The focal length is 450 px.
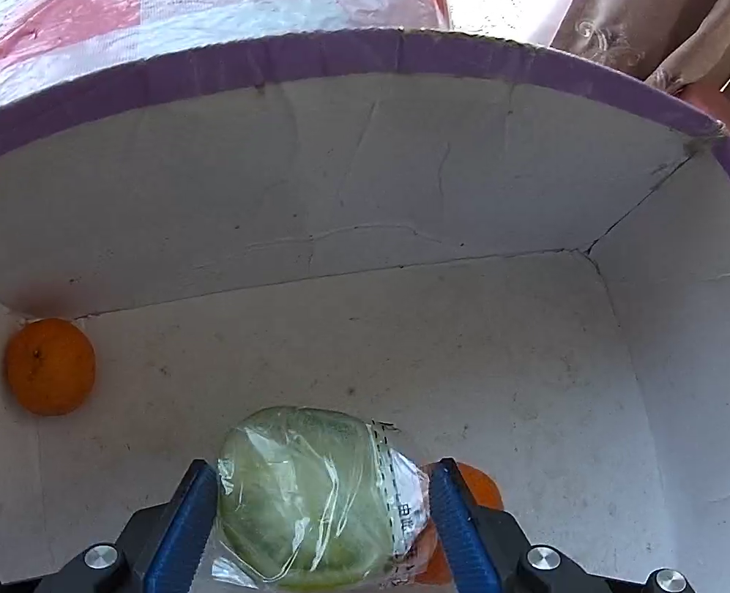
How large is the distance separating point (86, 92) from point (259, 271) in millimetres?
106

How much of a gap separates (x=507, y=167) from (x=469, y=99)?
39 millimetres

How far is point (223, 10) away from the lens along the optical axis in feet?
0.342

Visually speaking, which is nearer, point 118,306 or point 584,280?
point 118,306

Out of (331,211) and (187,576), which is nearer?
(187,576)

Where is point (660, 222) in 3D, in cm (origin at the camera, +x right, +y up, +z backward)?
(14.0, 3.9, -17.9)

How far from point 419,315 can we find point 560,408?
7.9cm

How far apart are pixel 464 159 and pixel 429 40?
5.1cm

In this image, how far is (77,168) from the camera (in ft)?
0.327

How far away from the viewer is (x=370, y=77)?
0.368 feet

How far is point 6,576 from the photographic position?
94 millimetres

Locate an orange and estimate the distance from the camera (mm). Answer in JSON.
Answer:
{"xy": [51, 367], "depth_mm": 130}

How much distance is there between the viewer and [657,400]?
0.191 meters

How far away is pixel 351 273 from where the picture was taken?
0.199 m

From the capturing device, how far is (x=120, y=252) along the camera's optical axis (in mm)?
138

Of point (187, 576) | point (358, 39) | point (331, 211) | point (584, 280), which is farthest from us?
point (584, 280)

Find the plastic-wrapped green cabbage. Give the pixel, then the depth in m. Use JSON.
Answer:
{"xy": [313, 501], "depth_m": 0.100}

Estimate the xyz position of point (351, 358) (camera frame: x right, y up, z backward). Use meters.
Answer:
(-0.006, -0.025, -0.182)

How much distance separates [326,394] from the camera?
17.4cm
